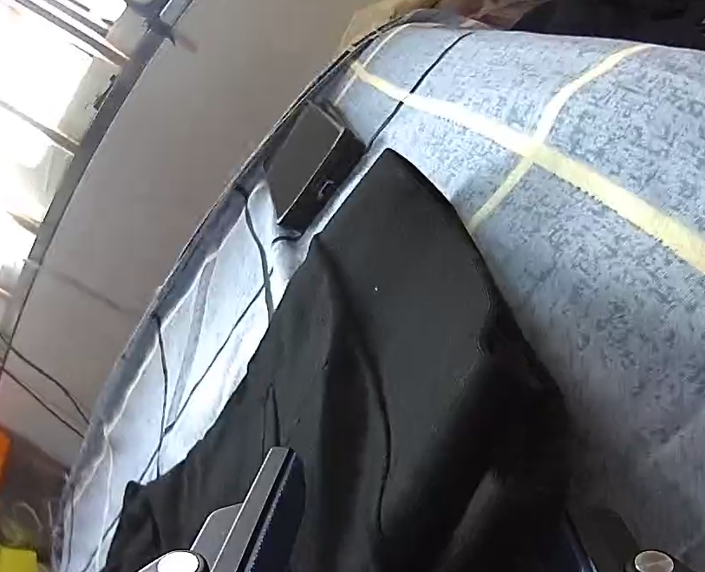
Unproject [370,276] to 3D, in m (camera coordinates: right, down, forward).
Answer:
(0.006, -0.003, 0.186)

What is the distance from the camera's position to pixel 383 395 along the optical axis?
152 mm

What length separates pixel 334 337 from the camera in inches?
7.05

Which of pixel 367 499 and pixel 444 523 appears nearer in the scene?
pixel 444 523

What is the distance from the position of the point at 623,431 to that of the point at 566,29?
1.530 feet

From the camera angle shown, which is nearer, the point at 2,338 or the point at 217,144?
the point at 217,144

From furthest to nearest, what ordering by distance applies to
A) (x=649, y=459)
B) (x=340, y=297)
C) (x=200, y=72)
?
(x=200, y=72), (x=340, y=297), (x=649, y=459)

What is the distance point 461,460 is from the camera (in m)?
0.113

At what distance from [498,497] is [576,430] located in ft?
0.091

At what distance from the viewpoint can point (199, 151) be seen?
0.695m

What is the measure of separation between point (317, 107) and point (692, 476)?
0.401 metres

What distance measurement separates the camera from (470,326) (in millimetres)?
131

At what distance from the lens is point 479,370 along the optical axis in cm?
11.7

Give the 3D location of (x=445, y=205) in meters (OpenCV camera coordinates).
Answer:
(0.031, -0.027, 0.178)

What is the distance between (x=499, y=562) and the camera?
0.354ft

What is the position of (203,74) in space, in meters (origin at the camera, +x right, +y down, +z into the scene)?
(-0.200, -0.280, 0.650)

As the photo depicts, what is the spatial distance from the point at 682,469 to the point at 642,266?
5.4 cm

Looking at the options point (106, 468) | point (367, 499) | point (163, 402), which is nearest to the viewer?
point (367, 499)

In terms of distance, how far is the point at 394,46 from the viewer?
1.367ft

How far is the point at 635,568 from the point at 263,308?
0.959 feet

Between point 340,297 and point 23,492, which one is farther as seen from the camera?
point 23,492

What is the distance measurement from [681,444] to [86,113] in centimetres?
78.8

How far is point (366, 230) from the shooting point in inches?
7.84
